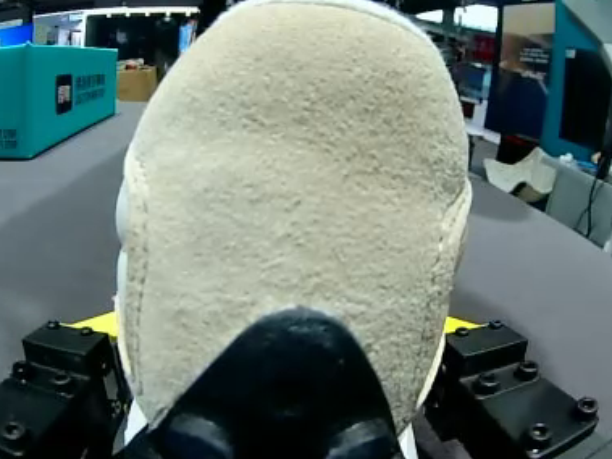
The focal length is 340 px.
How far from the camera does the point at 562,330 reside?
0.507 ft

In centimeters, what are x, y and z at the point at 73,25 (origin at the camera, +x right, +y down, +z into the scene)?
(-337.2, -284.6, 342.0)

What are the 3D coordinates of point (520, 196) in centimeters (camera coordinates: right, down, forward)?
(136.3, -16.7, 185.4)

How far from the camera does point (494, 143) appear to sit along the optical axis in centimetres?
336.9

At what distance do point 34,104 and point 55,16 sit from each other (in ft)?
17.51

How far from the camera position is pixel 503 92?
10.792 ft

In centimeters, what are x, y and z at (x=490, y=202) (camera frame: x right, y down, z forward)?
(21.2, -2.5, 35.3)

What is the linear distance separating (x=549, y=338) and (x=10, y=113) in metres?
0.53

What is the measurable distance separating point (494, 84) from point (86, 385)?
14.513ft

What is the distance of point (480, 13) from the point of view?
3255 mm

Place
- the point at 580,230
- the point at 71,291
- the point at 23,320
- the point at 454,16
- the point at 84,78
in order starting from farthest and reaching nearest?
1. the point at 454,16
2. the point at 580,230
3. the point at 84,78
4. the point at 71,291
5. the point at 23,320

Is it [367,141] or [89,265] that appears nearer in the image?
[367,141]

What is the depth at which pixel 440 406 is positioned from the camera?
7.7cm

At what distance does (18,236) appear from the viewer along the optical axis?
173 mm

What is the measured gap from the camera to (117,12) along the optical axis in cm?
349.3

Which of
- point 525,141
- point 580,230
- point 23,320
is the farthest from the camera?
point 525,141

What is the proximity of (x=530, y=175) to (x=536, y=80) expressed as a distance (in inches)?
73.53

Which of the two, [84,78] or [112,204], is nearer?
[112,204]

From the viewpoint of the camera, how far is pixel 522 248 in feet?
0.83

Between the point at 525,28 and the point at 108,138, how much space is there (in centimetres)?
417.9

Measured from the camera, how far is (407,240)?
0.06 meters

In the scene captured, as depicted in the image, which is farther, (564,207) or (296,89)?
(564,207)

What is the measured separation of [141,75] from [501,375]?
338.7cm
